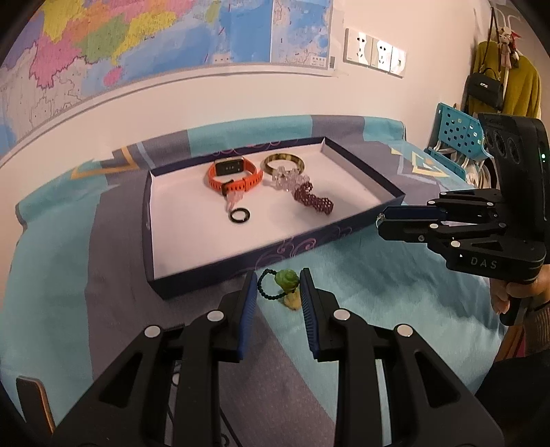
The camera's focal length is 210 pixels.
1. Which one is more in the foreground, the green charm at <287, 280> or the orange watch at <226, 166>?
green charm
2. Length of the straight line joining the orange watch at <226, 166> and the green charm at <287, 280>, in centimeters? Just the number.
21.3
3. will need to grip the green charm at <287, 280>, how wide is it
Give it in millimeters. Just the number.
14
